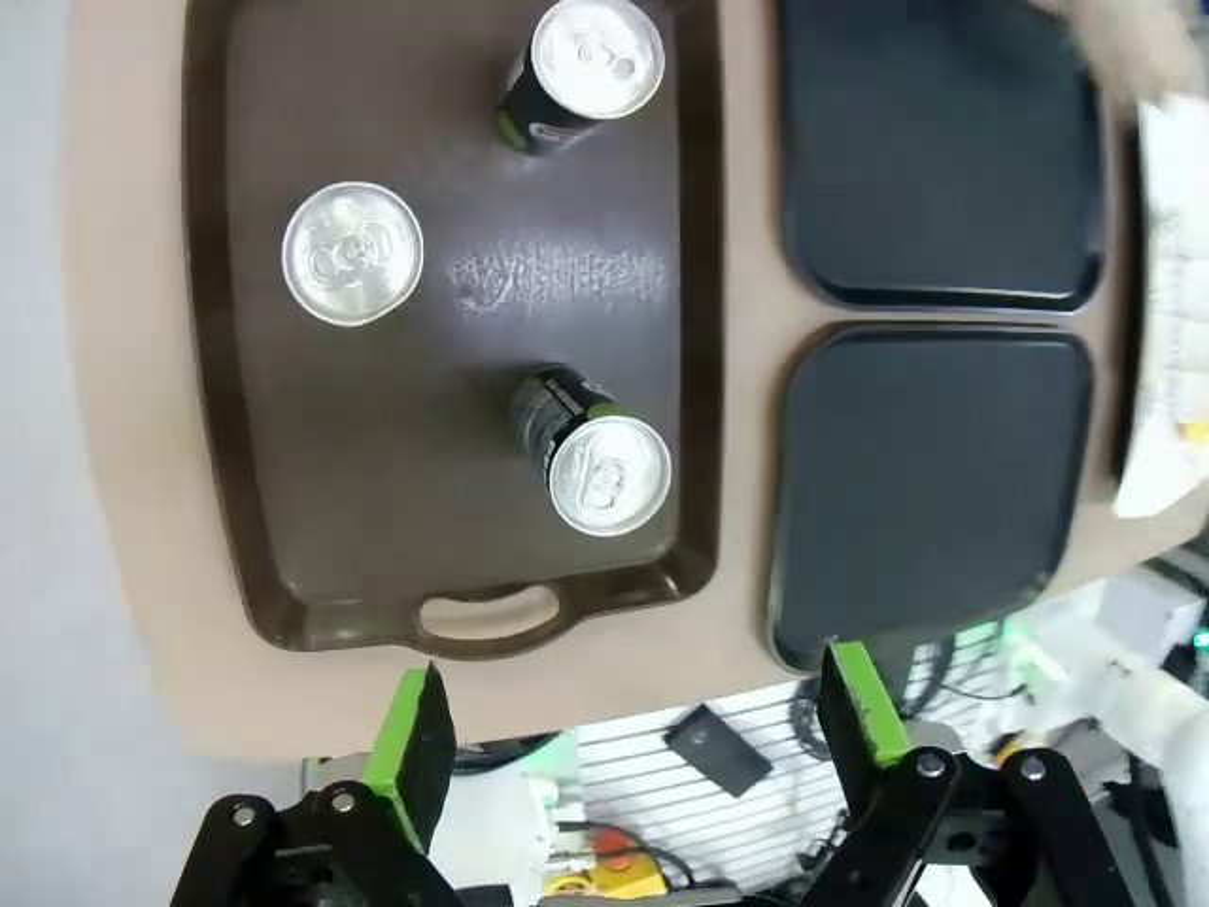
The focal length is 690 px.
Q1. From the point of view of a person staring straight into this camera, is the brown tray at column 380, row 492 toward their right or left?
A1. right

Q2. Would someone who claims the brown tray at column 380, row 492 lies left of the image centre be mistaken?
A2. no

